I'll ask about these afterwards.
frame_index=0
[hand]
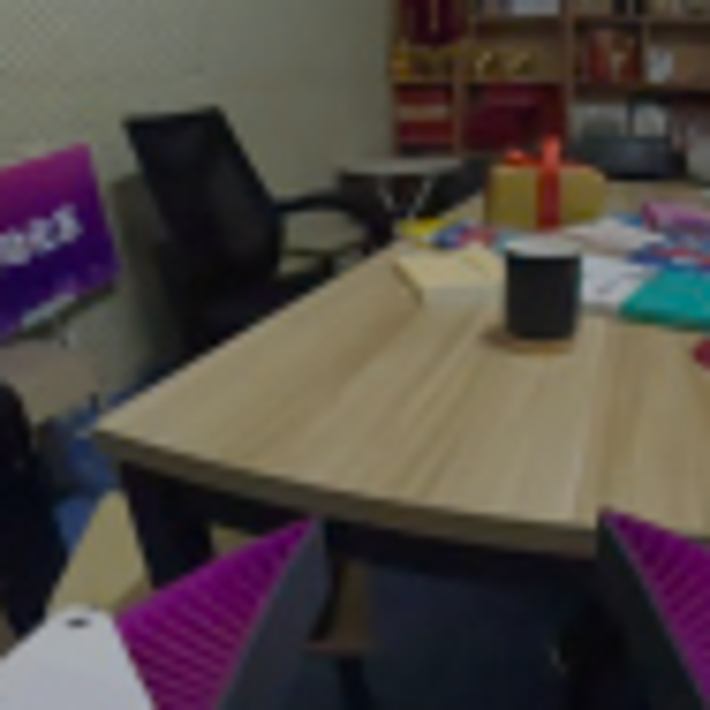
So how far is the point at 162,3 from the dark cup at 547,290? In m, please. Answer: about 1.883 meters
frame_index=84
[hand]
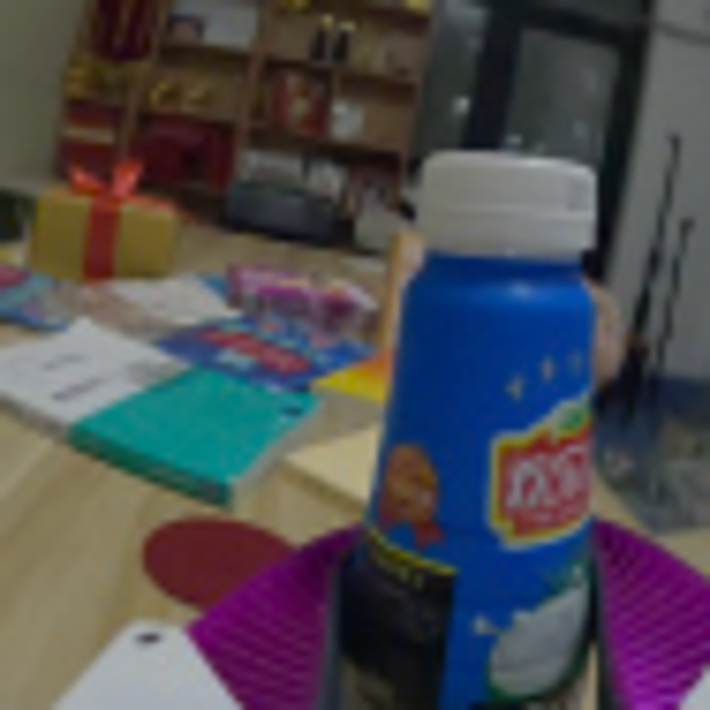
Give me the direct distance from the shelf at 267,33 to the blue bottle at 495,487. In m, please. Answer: about 3.304 meters
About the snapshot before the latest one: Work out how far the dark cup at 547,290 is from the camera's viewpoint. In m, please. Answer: about 0.639 meters
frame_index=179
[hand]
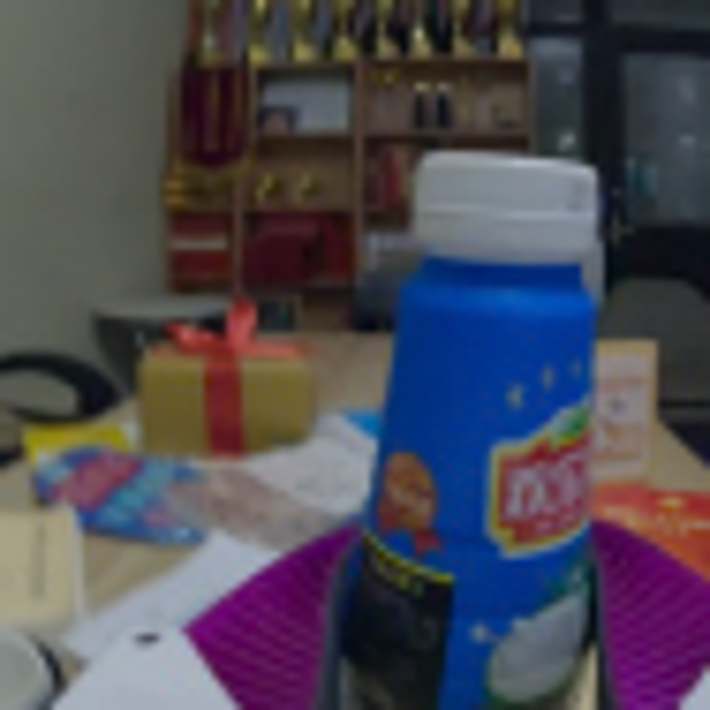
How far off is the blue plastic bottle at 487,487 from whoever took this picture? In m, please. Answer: about 0.101 meters
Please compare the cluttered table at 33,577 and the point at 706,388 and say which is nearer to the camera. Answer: the cluttered table at 33,577
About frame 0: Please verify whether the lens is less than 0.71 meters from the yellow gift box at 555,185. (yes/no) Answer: no
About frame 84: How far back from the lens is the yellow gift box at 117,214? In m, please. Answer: about 0.823 meters
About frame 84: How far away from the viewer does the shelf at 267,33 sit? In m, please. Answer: about 2.965 meters
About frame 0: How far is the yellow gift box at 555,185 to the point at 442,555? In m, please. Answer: about 0.865 meters
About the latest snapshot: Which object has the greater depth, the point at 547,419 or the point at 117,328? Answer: the point at 117,328
